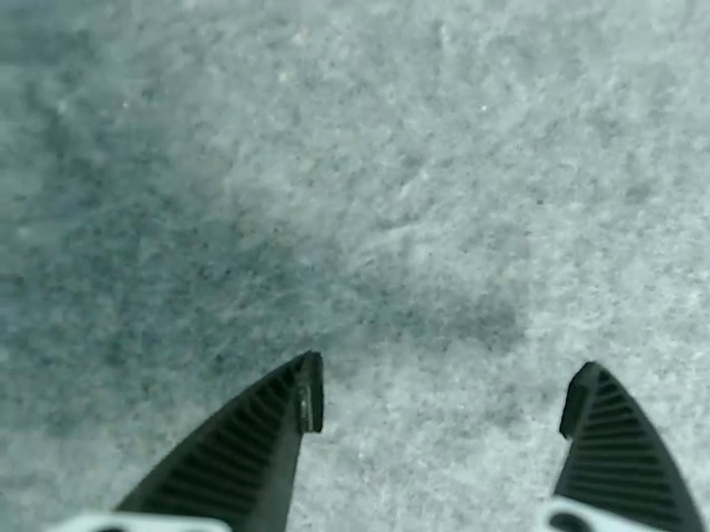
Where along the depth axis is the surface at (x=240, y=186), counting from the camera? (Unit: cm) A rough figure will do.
I'd estimate 13 centimeters.
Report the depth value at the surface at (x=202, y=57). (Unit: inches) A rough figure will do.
I'd estimate 5 inches.
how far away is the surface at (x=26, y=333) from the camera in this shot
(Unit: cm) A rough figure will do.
About 13 centimeters.
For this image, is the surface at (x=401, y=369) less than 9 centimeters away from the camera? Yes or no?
No.
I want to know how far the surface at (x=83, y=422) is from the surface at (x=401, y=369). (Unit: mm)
About 84 millimeters apart.
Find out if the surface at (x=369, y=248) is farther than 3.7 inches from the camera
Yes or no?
Yes.
